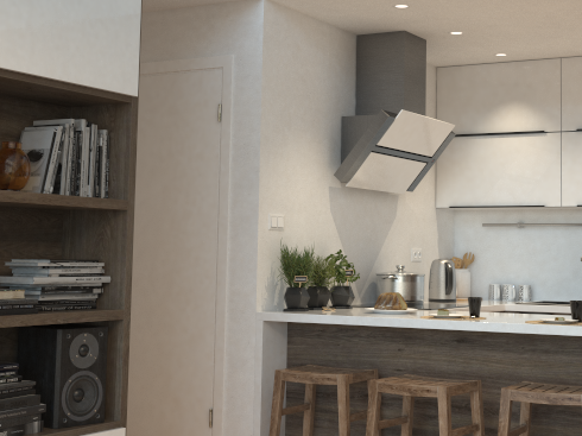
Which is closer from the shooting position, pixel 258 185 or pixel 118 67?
pixel 118 67

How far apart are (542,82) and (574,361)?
255 centimetres

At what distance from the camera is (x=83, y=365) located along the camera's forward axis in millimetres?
3756

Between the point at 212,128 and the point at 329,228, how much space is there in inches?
35.2

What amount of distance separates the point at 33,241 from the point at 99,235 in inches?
9.1

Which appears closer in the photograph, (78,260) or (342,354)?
(78,260)

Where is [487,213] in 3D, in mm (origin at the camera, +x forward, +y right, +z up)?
(7086, 1334, 31)

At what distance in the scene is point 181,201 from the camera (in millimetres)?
5440

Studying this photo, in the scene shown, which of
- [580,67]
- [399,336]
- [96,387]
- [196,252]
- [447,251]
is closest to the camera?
[96,387]

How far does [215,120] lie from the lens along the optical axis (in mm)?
5347

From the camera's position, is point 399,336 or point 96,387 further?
point 399,336

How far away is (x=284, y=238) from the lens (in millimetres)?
5382

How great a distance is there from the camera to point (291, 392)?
5301mm

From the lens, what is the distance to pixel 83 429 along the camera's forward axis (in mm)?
3709

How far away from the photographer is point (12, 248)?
385 cm

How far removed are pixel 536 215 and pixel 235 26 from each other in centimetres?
266

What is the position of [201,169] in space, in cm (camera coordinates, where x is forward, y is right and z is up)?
(538, -45, 25)

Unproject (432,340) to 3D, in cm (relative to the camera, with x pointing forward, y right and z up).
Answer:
(490, 66, -57)

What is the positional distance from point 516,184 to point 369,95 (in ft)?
4.25

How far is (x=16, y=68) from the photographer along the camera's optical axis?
3.41 metres

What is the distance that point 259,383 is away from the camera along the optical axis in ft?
16.9

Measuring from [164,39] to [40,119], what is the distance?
1.71 m

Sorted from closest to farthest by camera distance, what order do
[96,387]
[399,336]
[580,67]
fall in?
1. [96,387]
2. [399,336]
3. [580,67]
